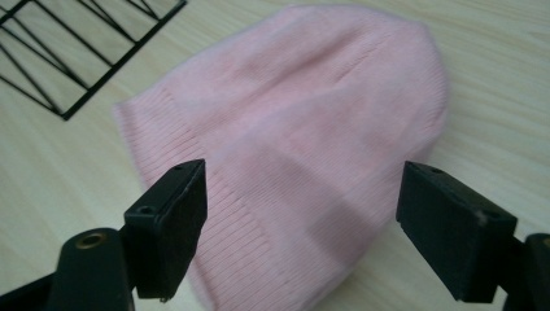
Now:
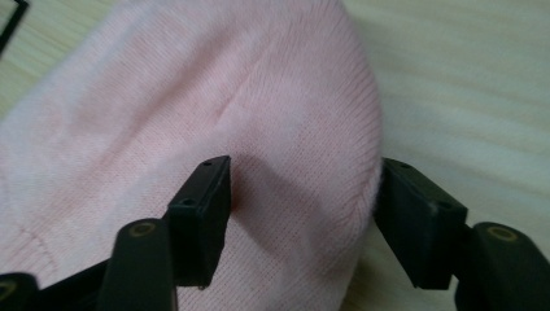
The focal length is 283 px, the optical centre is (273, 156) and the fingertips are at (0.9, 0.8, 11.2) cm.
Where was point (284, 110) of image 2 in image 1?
[385, 79]
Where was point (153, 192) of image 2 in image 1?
[276, 124]
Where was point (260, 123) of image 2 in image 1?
[366, 86]
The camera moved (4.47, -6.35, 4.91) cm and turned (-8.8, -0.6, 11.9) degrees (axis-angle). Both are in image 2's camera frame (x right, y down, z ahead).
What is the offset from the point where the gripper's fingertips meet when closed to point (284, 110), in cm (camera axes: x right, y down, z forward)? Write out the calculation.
In image 1: (385, 79)
Lens distortion: small
Corrected for the turn = (385, 79) rotated by (8.8, 0.6, -11.9) degrees = (371, 6)
Disparity in y = 6 - 110 = -104 px
Pixels from centre = 6 - 156 = -150 px
Depth = (focal length * move down - pixels from centre * move ahead) / disparity = (283 * (-6.35) - (-150) * 4.91) / (-104) = (-1797.05 - (-736.5)) / (-104) = -1060.55 / (-104) = 10.2 cm
Right of the camera = (x - centre x) * depth / focal length = (284 - 273) * 10.2 / 283 = 0.4 cm
Down from the camera = (y - centre y) * depth / focal length = (110 - 156) * 10.2 / 283 = -1.7 cm
From the fingertips = (right, down, depth) - fingertips = (0.4, -1.7, 10.2) - (0.9, 0.8, 11.2) = (-0.5, -2.5, -1.0) cm
Would closing now pinch that exact spot? no
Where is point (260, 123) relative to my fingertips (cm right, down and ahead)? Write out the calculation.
In image 1: (366, 86)
Lens distortion: small
Corrected for the turn = (366, 86) rotated by (8.8, 0.6, -11.9) degrees = (353, 18)
Disparity in y = 18 - 123 = -105 px
Pixels from centre = 18 - 156 = -138 px
Depth = (focal length * move down - pixels from centre * move ahead) / disparity = (283 * (-6.35) - (-138) * 4.91) / (-105) = (-1797.05 - (-677.58)) / (-105) = -1119.47 / (-105) = 10.7 cm
Right of the camera = (x - centre x) * depth / focal length = (260 - 273) * 10.7 / 283 = -0.5 cm
Down from the camera = (y - centre y) * depth / focal length = (123 - 156) * 10.7 / 283 = -1.2 cm
From the fingertips = (right, down, depth) - fingertips = (-0.5, -1.2, 10.7) - (0.9, 0.8, 11.2) = (-1.4, -2.0, -0.5) cm
Would closing now pinch that exact spot? no
